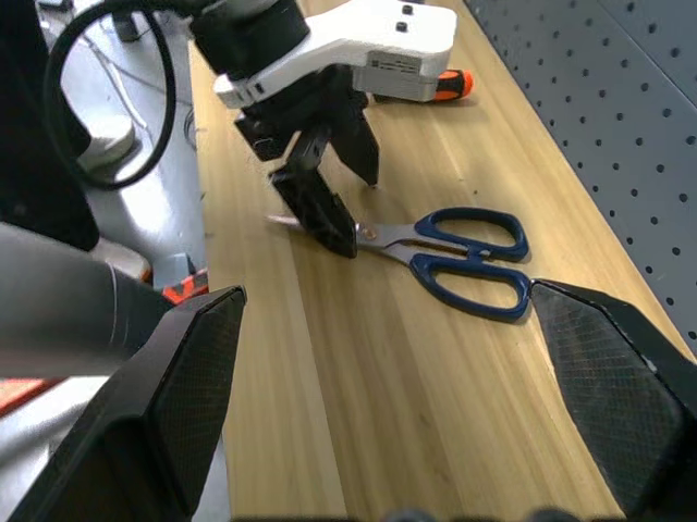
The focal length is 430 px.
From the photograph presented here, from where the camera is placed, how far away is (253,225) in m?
0.299

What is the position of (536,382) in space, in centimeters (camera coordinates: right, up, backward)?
(11.4, -7.1, -25.1)

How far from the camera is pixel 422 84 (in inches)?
8.45

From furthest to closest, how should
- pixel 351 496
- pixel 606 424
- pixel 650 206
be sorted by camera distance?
1. pixel 650 206
2. pixel 351 496
3. pixel 606 424

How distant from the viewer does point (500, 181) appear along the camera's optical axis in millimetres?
336

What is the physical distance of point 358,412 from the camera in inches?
9.23

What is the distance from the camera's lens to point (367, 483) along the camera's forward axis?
0.217 meters

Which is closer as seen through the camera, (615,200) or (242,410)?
(242,410)

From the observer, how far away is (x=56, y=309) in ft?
0.974

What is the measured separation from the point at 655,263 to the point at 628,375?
0.282 meters

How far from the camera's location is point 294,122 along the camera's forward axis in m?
0.235

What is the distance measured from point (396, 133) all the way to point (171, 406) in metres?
0.327

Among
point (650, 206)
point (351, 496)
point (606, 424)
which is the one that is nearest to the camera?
point (606, 424)

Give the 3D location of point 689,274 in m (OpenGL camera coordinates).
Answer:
(0.223, -0.009, -0.273)

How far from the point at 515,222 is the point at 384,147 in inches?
4.65

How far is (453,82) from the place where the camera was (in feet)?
1.217

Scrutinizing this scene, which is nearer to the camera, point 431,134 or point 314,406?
point 314,406

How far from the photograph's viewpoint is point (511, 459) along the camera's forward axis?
0.748 ft

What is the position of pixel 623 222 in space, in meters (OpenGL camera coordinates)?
(0.207, 0.028, -0.314)

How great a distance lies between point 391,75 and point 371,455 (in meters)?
0.195

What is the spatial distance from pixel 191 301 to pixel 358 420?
0.552 ft

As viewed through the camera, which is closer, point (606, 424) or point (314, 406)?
point (606, 424)

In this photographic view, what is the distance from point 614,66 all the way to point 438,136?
0.130 m
